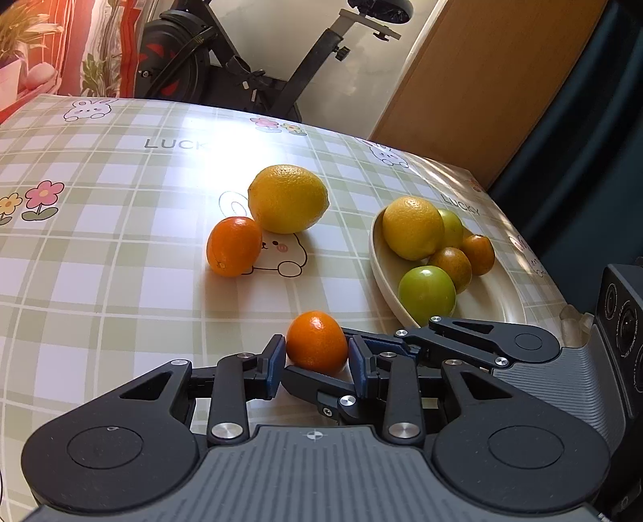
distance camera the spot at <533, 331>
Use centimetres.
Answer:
14.1 centimetres.
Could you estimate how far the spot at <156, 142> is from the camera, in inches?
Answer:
10.4 inches.
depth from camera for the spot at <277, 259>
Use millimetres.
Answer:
223 millimetres.
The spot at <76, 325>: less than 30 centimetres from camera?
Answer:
Yep.
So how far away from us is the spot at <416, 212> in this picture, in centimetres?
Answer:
24.0 centimetres.
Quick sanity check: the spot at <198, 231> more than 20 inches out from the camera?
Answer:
Nope.
